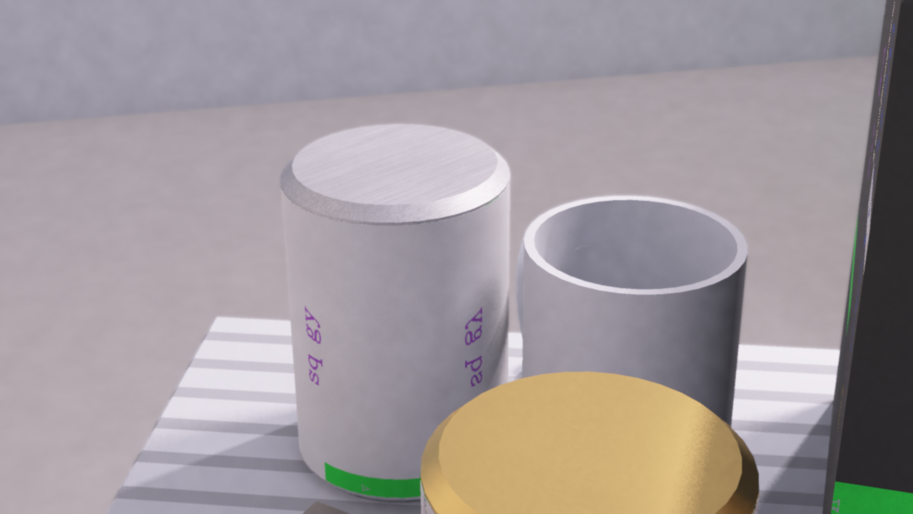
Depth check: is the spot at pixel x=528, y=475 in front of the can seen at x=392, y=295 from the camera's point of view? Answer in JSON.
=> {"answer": true}
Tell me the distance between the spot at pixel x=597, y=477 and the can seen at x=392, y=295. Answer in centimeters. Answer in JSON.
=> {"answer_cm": 14.7}
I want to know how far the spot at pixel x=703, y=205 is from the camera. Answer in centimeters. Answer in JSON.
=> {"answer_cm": 286.1}
